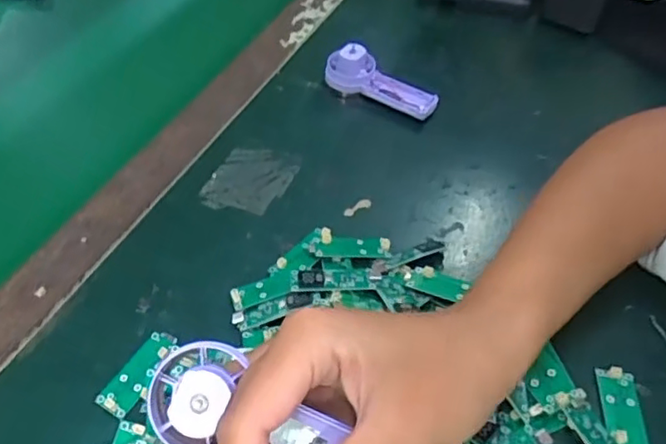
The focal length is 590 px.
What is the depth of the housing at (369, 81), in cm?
47.4
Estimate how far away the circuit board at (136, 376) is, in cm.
32.0
